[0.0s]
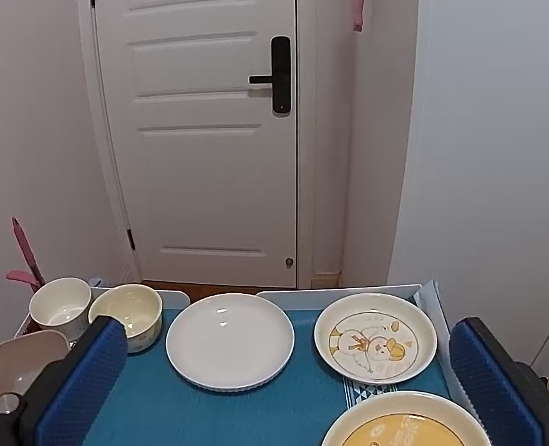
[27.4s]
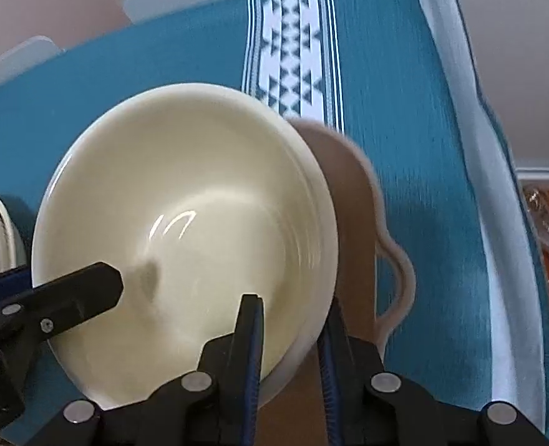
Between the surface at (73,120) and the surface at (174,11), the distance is 0.5 ft.
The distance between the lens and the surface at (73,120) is 1.0 ft.
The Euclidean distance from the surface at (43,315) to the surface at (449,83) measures 0.8 ft.
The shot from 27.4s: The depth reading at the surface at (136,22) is 1.1 ft.
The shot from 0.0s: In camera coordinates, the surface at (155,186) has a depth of 5.0 ft.
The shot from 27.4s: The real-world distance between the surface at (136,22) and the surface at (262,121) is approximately 1.0 ft.
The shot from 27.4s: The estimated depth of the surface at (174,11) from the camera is 1.0 ft.
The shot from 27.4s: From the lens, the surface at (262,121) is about 0.4 ft away.
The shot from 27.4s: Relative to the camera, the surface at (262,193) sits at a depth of 0.5 ft.
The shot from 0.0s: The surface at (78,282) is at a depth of 1.9 ft.
